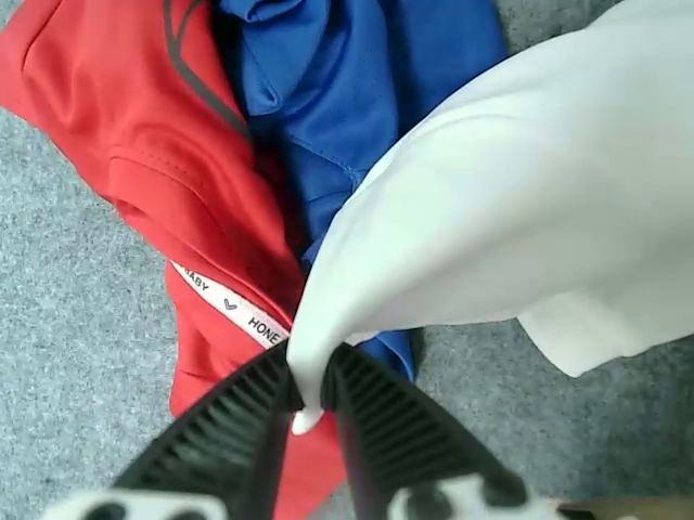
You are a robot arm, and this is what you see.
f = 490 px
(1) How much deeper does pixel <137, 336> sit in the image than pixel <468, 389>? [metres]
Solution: 0.054
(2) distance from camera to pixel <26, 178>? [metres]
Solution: 0.286
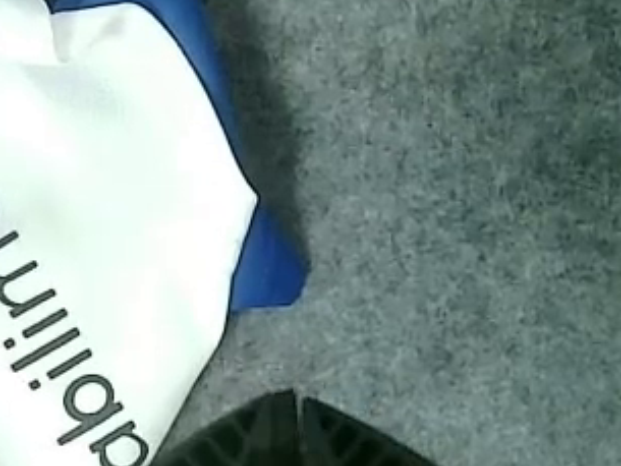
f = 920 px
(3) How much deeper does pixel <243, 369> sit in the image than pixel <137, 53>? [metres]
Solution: 0.036
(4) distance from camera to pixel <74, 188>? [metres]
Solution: 0.229
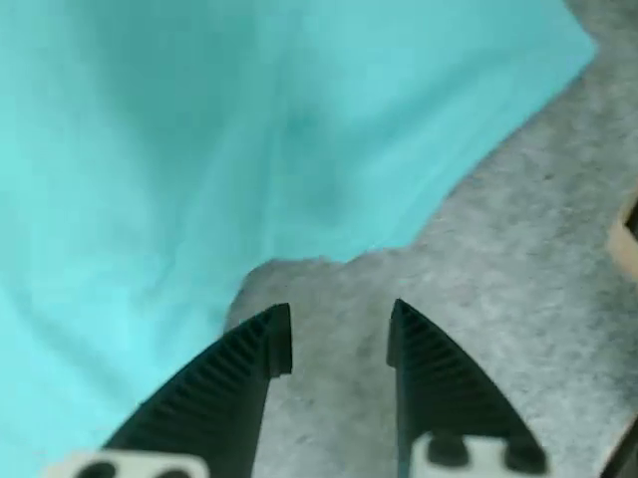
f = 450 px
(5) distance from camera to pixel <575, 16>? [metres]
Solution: 0.158
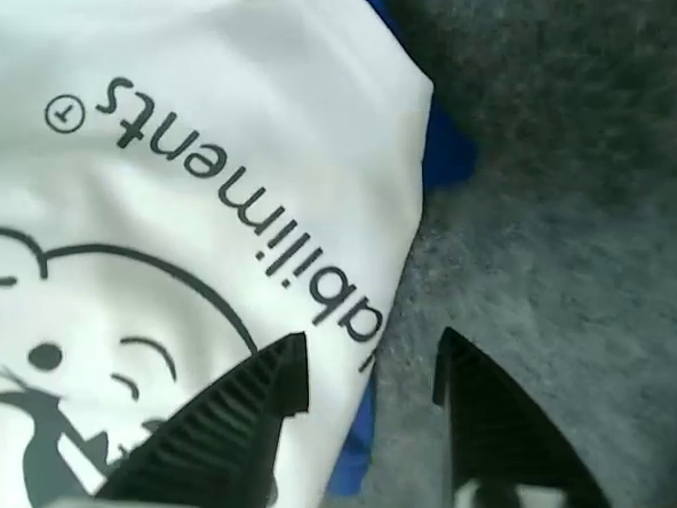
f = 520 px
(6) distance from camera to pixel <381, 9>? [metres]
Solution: 0.146
